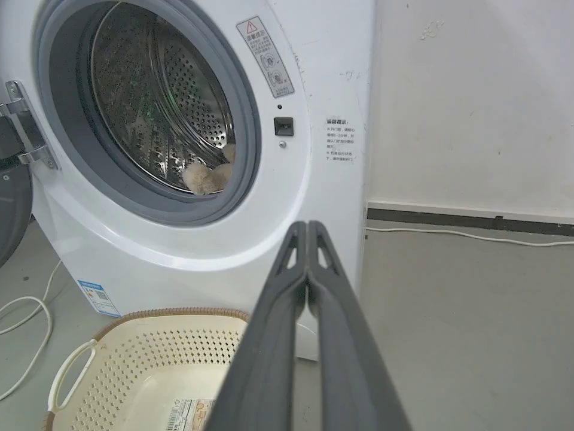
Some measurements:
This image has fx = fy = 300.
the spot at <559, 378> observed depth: 0.520 m
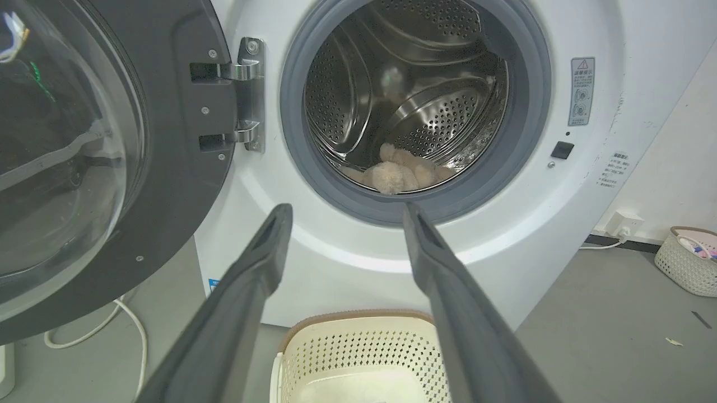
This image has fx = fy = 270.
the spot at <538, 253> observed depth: 0.443 m
